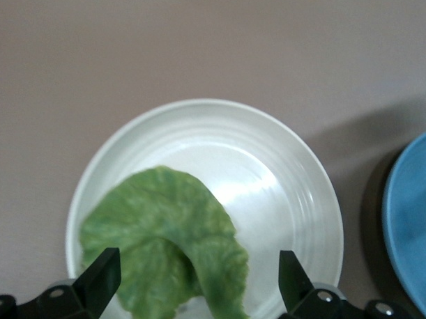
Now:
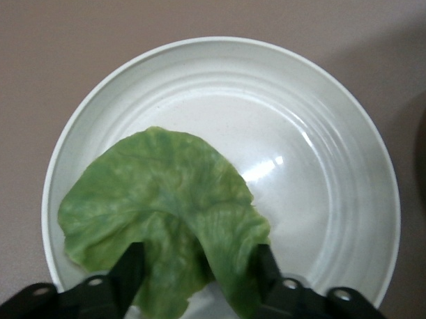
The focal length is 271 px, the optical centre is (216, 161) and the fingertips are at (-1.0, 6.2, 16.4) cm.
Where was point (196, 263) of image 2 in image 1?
[185, 281]
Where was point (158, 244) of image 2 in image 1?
[157, 265]
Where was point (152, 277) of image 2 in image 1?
[149, 292]
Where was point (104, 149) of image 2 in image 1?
[119, 180]
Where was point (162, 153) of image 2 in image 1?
[167, 189]
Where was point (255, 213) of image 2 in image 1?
[237, 245]
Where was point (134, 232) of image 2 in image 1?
[138, 253]
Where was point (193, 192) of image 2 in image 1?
[190, 224]
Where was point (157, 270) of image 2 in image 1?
[154, 286]
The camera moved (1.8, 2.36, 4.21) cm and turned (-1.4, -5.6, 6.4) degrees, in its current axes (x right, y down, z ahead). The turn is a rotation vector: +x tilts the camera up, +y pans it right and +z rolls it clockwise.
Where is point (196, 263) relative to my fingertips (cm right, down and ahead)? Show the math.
Match in image 1: (185, 281)
Lens distortion: small
With the camera's turn undone = (185, 281) rotated by (1.4, 5.6, -6.4) degrees = (225, 274)
Shift in x = 225 - 196 = 29 px
Pixels from centre = 225 - 216 = 9 px
Depth = (focal length * move right - pixels from centre * move ahead) / shift = (271 * 1.8 - 9 * 4.21) / 29 = (487.8 - 37.89) / 29 = 449.91 / 29 = 15.5 cm
Right of the camera = (x - centre x) * depth / focal length = (196 - 216) * 15.5 / 271 = -1.1 cm
Down from the camera = (y - centre y) * depth / focal length = (263 - 161) * 15.5 / 271 = 5.8 cm
Offset = (right, down, depth) - fingertips = (-1.1, 5.8, 15.5) - (-1.0, 6.2, 16.4) = (-0.1, -0.4, -0.9) cm
Would closing now pinch that exact spot? yes
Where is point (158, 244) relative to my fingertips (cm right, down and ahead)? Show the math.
Match in image 1: (157, 265)
Lens distortion: small
With the camera's turn undone = (157, 265) rotated by (1.4, 5.6, -6.4) degrees = (196, 260)
Shift in x = 196 - 158 = 38 px
Pixels from centre = 196 - 216 = -20 px
Depth = (focal length * move right - pixels from centre * move ahead) / shift = (271 * 1.8 - (-20) * 4.21) / 38 = (487.8 - (-84.2)) / 38 = 572 / 38 = 15.1 cm
Right of the camera = (x - centre x) * depth / focal length = (158 - 216) * 15.1 / 271 = -3.2 cm
Down from the camera = (y - centre y) * depth / focal length = (244 - 161) * 15.1 / 271 = 4.6 cm
Offset = (right, down, depth) - fingertips = (-3.2, 4.6, 15.1) - (-1.0, 6.2, 16.4) = (-2.2, -1.6, -1.3) cm
Would closing now pinch that exact spot? maybe
